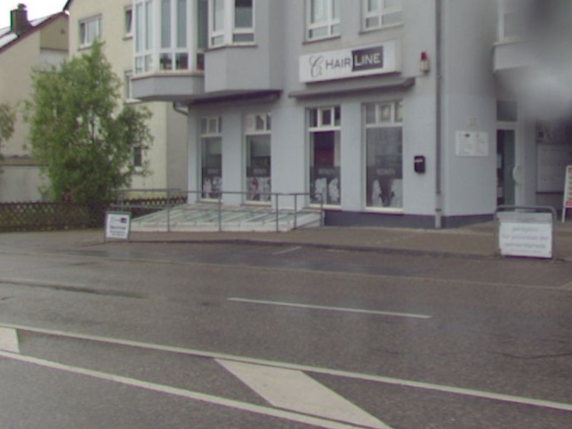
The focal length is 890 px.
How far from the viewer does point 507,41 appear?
17.6 metres

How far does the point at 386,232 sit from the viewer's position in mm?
19260

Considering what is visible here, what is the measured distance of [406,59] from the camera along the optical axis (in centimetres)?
1892

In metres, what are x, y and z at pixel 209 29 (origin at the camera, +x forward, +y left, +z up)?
(23.24, 2.00, 4.73)

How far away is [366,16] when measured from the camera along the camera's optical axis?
20057mm

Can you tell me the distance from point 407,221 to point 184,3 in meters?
9.12

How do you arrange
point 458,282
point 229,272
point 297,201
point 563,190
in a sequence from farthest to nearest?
point 297,201 → point 563,190 → point 229,272 → point 458,282

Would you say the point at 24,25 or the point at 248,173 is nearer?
the point at 248,173

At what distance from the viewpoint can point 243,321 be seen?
24.3 m

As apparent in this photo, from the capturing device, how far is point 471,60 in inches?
720

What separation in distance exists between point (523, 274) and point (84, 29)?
3216cm

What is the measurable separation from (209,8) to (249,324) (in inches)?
326

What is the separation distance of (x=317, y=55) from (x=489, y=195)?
540cm

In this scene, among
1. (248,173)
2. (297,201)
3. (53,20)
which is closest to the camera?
(297,201)

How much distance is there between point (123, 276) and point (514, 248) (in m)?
6.43

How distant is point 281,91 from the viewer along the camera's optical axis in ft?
73.8

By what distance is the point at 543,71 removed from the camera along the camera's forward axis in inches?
697

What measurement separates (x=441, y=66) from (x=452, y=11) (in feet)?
3.68

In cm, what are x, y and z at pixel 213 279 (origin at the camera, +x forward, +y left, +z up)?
(1426, 113, -99)

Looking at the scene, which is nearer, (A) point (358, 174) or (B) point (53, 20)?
(A) point (358, 174)

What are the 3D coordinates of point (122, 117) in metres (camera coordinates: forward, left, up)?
(31.06, 5.68, 3.28)

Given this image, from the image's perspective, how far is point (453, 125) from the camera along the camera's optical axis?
1801cm

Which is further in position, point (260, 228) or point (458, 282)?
point (260, 228)
